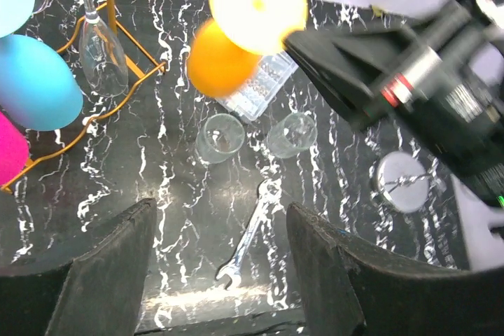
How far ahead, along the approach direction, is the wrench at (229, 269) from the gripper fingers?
5.2 in.
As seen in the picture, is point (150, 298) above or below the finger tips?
Below.
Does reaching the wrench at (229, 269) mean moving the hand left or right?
Right.
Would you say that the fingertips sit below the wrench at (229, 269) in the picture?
No.
